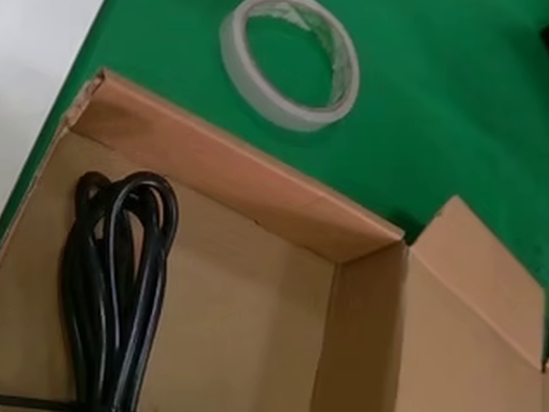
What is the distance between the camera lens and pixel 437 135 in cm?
48.4

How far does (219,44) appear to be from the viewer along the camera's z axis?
1.287ft

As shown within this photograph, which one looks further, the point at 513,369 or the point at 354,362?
the point at 513,369

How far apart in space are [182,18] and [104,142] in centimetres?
10.2

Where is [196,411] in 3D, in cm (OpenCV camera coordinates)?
(-3.6, 9.4, 31.8)

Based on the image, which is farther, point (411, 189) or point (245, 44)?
point (411, 189)

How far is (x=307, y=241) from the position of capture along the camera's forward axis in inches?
14.78

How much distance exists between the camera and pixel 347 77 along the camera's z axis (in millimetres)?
434

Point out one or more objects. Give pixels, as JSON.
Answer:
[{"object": "whitish ring", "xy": [291, 57]}]

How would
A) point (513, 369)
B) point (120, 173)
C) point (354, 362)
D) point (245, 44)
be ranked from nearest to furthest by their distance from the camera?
1. point (120, 173)
2. point (354, 362)
3. point (245, 44)
4. point (513, 369)

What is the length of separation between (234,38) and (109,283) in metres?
0.168

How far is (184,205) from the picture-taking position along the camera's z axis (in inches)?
13.59

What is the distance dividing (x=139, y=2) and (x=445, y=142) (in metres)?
0.238

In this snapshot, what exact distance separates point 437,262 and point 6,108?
234 mm

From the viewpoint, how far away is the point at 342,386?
1.151 ft

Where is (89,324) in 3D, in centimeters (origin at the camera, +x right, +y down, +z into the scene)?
(-7.7, 4.9, 28.0)

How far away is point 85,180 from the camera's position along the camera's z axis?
0.313 meters

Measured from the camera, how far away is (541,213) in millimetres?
526
